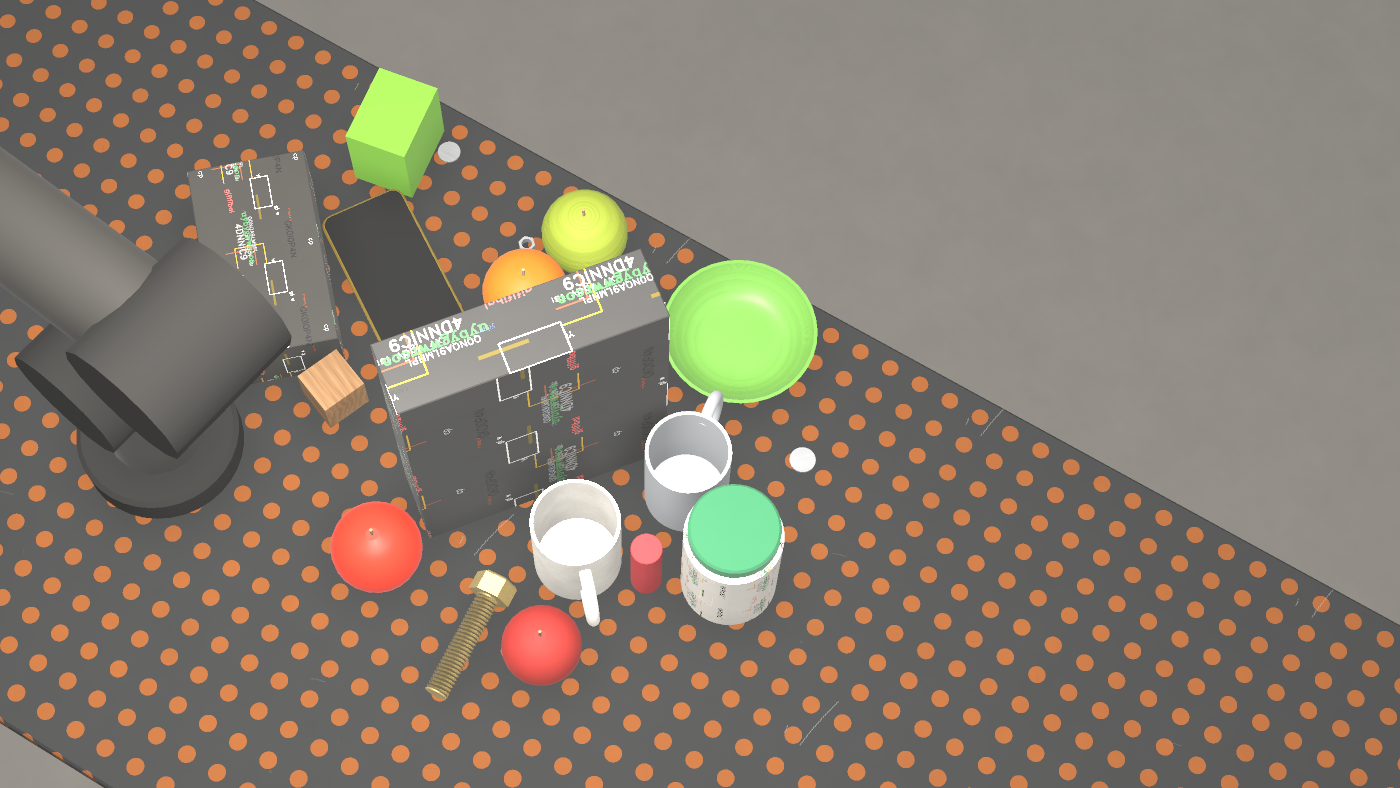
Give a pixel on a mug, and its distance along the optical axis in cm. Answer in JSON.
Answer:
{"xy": [577, 536], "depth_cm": 192.4}

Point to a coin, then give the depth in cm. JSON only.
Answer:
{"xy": [449, 152], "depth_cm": 205.3}

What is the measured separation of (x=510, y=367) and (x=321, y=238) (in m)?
0.38

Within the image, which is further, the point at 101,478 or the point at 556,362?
the point at 101,478

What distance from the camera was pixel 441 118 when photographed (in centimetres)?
203.9

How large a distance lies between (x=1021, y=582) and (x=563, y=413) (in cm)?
41.7

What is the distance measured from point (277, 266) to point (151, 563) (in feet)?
0.87

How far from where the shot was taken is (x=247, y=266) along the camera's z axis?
1944 mm

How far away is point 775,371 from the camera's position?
1980mm

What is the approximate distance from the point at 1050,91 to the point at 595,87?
0.57 metres

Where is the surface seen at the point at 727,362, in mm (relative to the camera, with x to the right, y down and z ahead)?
(23, -27, 1984)

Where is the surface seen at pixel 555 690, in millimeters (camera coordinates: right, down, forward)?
(-116, 238, 1880)

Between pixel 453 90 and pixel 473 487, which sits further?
pixel 453 90

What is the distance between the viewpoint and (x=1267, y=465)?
277.0 centimetres

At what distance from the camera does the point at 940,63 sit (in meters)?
2.96

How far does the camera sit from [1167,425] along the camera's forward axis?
109.66 inches

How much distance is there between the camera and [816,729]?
6.145 ft

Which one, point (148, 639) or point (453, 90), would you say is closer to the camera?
point (148, 639)

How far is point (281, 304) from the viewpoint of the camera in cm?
193.2
